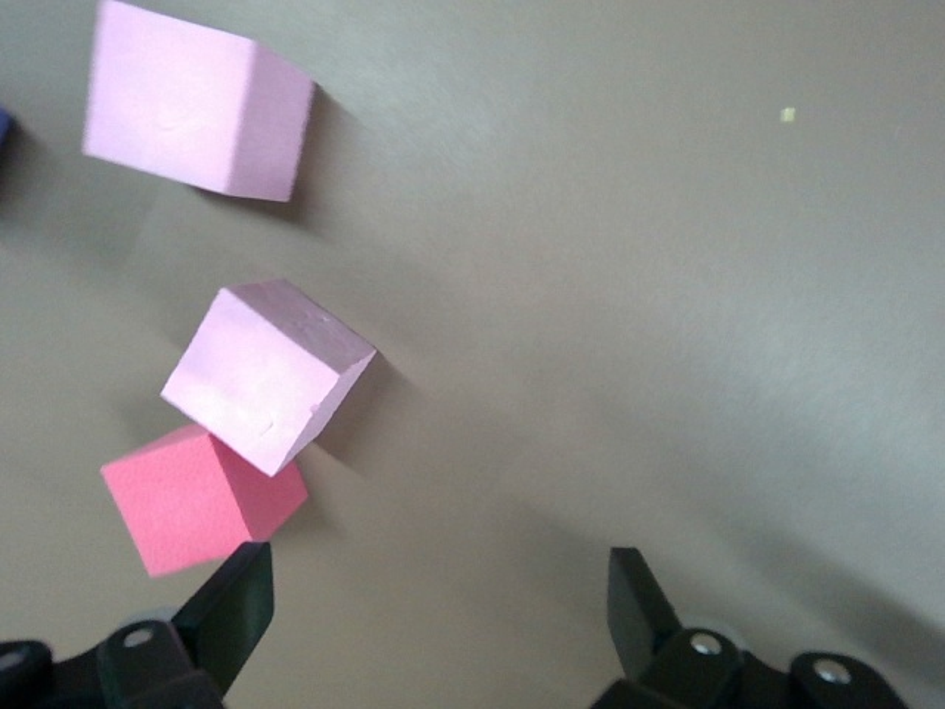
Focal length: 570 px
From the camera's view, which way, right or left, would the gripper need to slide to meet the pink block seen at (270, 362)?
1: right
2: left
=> 2
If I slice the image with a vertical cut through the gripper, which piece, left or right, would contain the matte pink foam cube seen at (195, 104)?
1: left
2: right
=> 1
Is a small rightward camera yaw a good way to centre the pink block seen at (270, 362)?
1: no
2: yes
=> 1
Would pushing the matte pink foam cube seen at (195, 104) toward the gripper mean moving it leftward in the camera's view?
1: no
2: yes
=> 1
